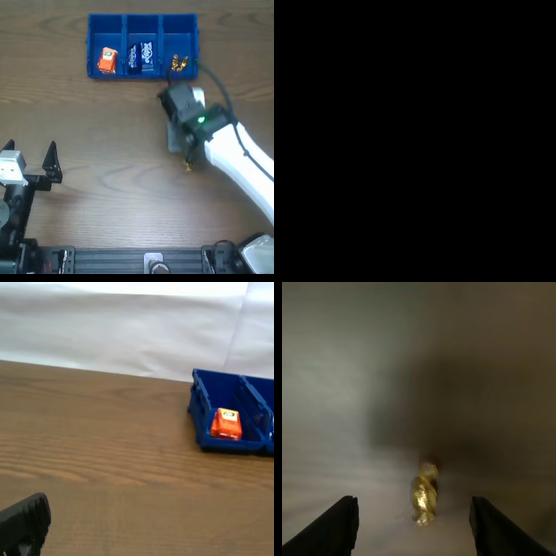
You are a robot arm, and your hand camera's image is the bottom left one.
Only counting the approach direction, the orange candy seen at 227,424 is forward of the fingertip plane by 11.0 inches.
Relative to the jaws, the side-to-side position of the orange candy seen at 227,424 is 3.2 inches to the right.
